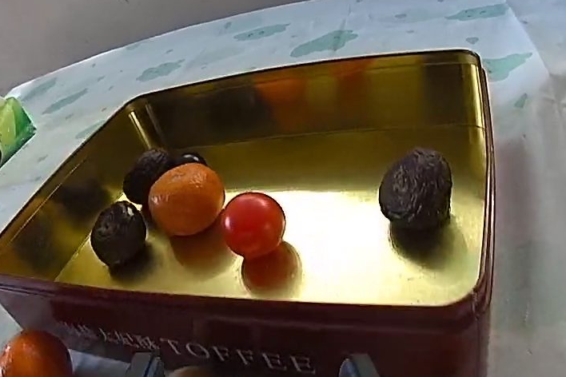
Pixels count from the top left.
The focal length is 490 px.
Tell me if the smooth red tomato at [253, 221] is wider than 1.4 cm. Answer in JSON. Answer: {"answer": true}
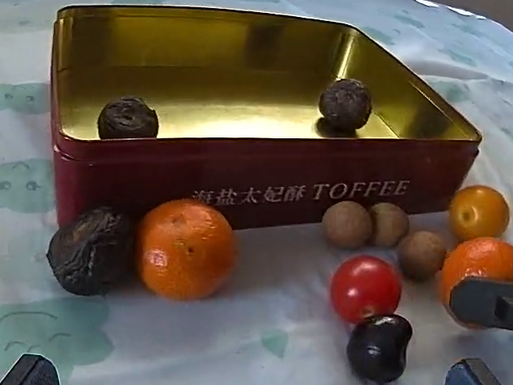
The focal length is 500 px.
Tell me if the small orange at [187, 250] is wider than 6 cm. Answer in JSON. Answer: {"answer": false}
